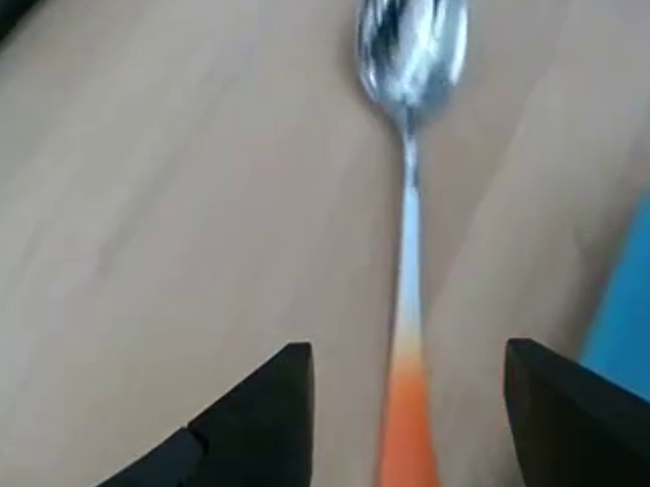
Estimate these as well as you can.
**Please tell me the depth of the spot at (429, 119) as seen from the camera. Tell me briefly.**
Seen from the camera, the spot at (429, 119) lies at a depth of 22.3 centimetres.

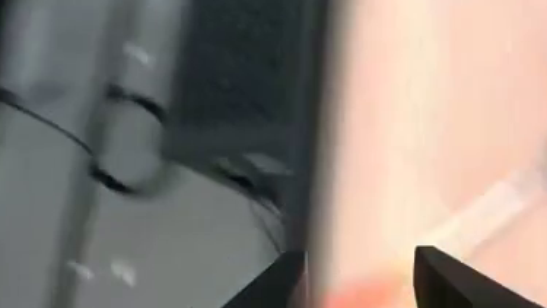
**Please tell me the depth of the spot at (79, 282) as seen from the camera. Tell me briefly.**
Seen from the camera, the spot at (79, 282) lies at a depth of 141.9 centimetres.

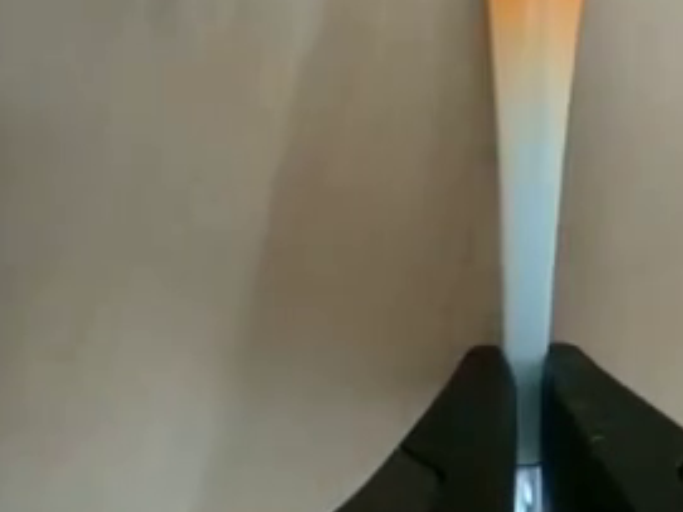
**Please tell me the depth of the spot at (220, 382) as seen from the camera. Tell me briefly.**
Seen from the camera, the spot at (220, 382) lies at a depth of 10.9 centimetres.

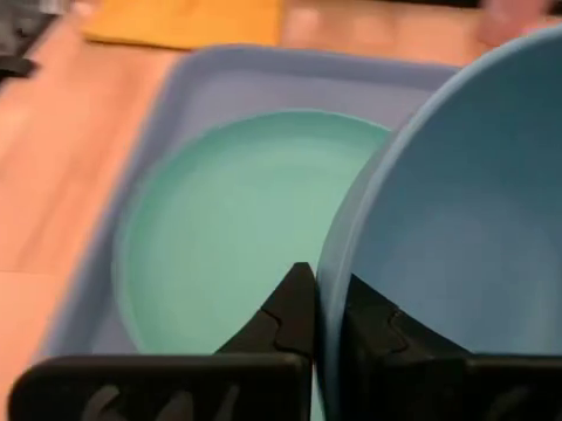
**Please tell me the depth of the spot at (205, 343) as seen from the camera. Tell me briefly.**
Seen from the camera, the spot at (205, 343) lies at a depth of 23.8 centimetres.

